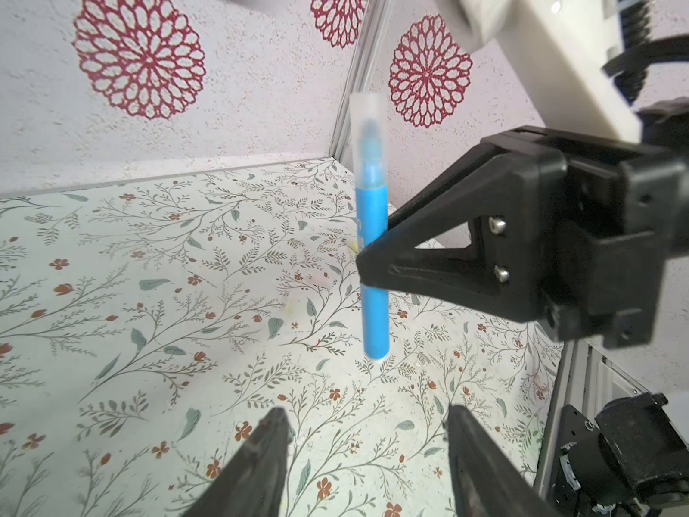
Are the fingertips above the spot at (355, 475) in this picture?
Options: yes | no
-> yes
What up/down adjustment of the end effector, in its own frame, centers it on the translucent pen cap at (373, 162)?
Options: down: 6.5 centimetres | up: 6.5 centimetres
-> up: 6.5 centimetres
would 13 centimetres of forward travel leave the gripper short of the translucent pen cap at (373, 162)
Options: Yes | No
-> No
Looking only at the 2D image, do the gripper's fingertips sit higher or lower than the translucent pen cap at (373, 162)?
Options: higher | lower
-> lower
